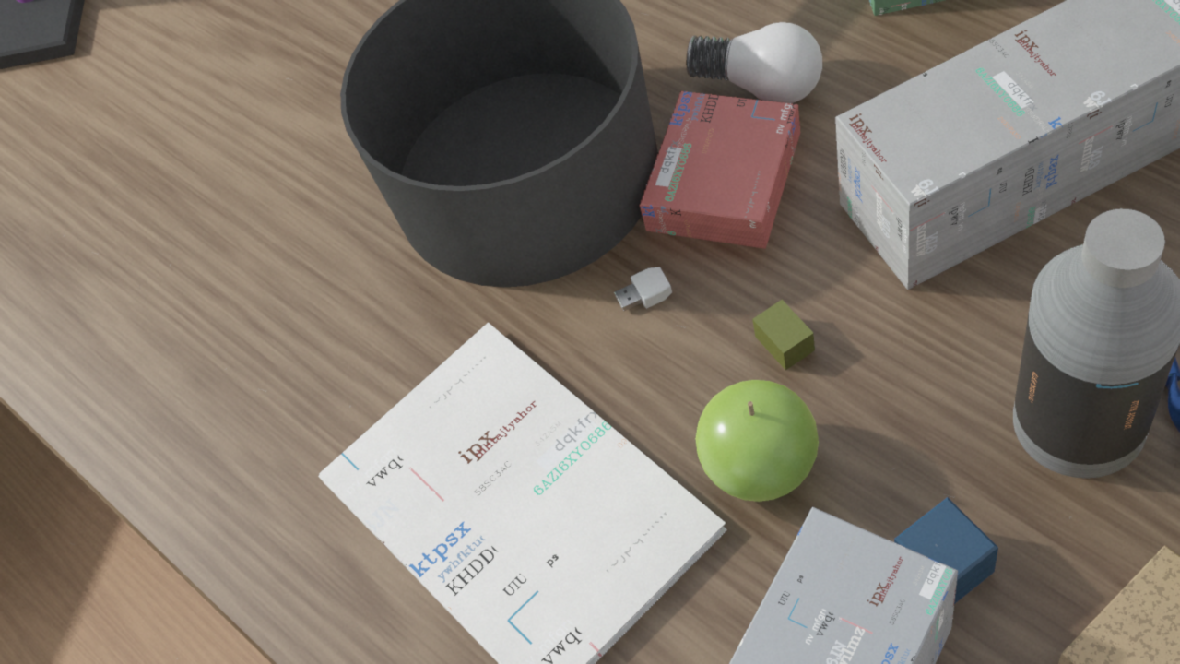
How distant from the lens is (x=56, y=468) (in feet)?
5.108

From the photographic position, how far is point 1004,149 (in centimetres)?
67.1

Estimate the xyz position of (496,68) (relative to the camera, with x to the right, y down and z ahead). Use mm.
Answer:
(-60, -168, 854)

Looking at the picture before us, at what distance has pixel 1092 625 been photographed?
0.587 metres

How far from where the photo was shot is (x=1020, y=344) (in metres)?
0.698

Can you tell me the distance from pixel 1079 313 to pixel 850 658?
173 millimetres

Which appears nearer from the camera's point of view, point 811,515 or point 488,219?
point 811,515

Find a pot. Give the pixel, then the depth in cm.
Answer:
[501,124], 84.3 cm

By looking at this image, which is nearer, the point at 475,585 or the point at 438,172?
the point at 475,585

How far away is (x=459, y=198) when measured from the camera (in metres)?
0.706

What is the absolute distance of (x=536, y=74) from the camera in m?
0.860

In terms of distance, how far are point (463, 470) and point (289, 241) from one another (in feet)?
0.699

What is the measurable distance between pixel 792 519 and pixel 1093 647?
0.503 ft

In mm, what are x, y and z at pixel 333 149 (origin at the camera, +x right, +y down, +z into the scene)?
(-166, -117, 864)

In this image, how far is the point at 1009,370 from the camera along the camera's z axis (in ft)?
2.269

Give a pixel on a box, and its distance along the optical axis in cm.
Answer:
[721,169], 76.2 cm

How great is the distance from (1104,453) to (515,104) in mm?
415

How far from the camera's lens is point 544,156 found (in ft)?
2.697

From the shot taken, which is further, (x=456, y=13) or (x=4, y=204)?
(x=4, y=204)
